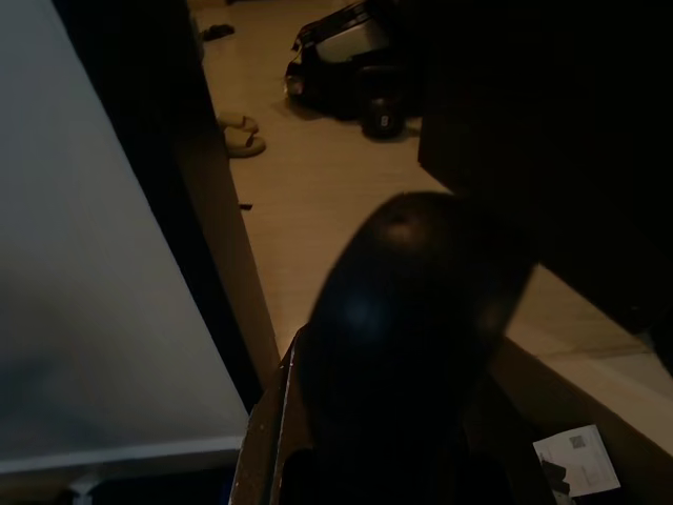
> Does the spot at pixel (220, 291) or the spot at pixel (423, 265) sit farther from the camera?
the spot at pixel (220, 291)
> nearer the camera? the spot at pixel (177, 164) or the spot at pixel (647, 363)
the spot at pixel (177, 164)
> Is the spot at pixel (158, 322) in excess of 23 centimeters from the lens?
yes
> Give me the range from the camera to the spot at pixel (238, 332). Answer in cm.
about 43.6 centimeters
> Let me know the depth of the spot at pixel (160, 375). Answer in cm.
about 48.7 centimeters
